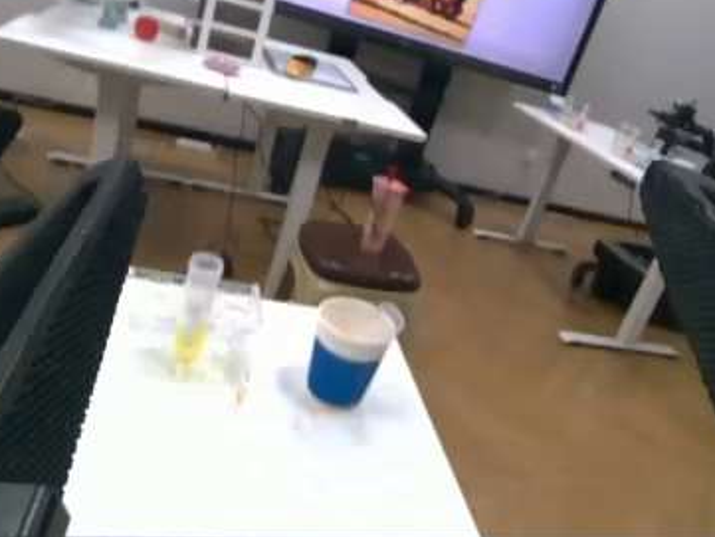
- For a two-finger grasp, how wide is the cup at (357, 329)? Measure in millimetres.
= 65
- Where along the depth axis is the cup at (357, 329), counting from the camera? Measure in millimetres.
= 619
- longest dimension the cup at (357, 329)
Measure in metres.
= 0.101
